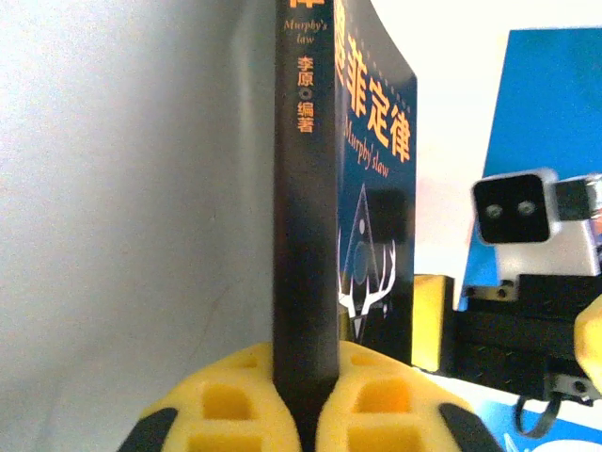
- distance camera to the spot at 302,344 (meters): 0.070
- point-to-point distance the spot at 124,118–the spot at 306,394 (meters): 0.076
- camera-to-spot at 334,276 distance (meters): 0.074
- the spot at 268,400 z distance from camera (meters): 0.065
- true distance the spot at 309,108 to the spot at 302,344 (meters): 0.048
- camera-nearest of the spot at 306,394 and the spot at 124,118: spot at 306,394
